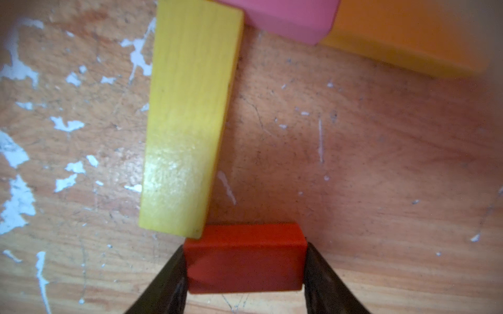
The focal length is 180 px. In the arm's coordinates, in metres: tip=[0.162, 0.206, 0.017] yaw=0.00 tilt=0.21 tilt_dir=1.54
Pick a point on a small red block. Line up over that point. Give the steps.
Small red block: at (245, 245)
Spot straight below the gripper: (247, 254)
Error right in the picture ≈ -0.002 m
Error up in the picture ≈ 0.013 m
Picture right, in the arm's axes = (cos(yaw), sin(yaw)) = (cos(0.00), sin(0.00)) = (1.000, 0.000)
Picture up, in the arm's axes = (-sin(yaw), cos(yaw)) = (0.000, 1.000)
Move = error right × picture right + error up × picture up = -0.002 × (1.000, 0.000) + 0.013 × (0.000, 1.000) = (-0.002, 0.013) m
Goal = tip + move = (0.162, 0.206) + (-0.002, 0.013) = (0.160, 0.219) m
Distance to move = √((-0.002)² + 0.013²) = 0.013 m
Lined up already (within 0.02 m)? 0.013 < 0.02, so yes
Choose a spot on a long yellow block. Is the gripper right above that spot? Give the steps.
Long yellow block: at (187, 122)
Spot straight below the gripper: (247, 254)
Error right in the picture ≈ -0.026 m
Error up in the picture ≈ 0.066 m
Picture right, in the arm's axes = (cos(yaw), sin(yaw)) = (cos(0.00), sin(0.00)) = (1.000, 0.000)
Picture up, in the arm's axes = (-sin(yaw), cos(yaw)) = (0.000, 1.000)
Move = error right × picture right + error up × picture up = -0.026 × (1.000, 0.000) + 0.066 × (0.000, 1.000) = (-0.026, 0.066) m
Goal = tip + move = (0.162, 0.206) + (-0.026, 0.066) = (0.136, 0.272) m
Distance to move = √((-0.026)² + 0.066²) = 0.071 m
Lined up (within 0.02 m)? 0.071 ≥ 0.02, so no
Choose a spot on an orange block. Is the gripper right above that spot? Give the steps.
Orange block: at (408, 35)
Spot straight below the gripper: (247, 254)
Error right in the picture ≈ 0.058 m
Error up in the picture ≈ 0.096 m
Picture right, in the arm's axes = (cos(yaw), sin(yaw)) = (cos(0.00), sin(0.00)) = (1.000, 0.000)
Picture up, in the arm's axes = (-sin(yaw), cos(yaw)) = (0.000, 1.000)
Move = error right × picture right + error up × picture up = 0.058 × (1.000, 0.000) + 0.096 × (0.000, 1.000) = (0.058, 0.096) m
Goal = tip + move = (0.162, 0.206) + (0.058, 0.096) = (0.220, 0.302) m
Distance to move = √(0.058² + 0.096²) = 0.112 m
Lined up (within 0.02 m)? 0.112 ≥ 0.02, so no
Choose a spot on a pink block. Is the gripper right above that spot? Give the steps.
Pink block: at (285, 16)
Spot straight below the gripper: (247, 254)
Error right in the picture ≈ 0.012 m
Error up in the picture ≈ 0.101 m
Picture right, in the arm's axes = (cos(yaw), sin(yaw)) = (cos(0.00), sin(0.00)) = (1.000, 0.000)
Picture up, in the arm's axes = (-sin(yaw), cos(yaw)) = (0.000, 1.000)
Move = error right × picture right + error up × picture up = 0.012 × (1.000, 0.000) + 0.101 × (0.000, 1.000) = (0.012, 0.101) m
Goal = tip + move = (0.162, 0.206) + (0.012, 0.101) = (0.174, 0.307) m
Distance to move = √(0.012² + 0.101²) = 0.102 m
Lined up (within 0.02 m)? 0.102 ≥ 0.02, so no
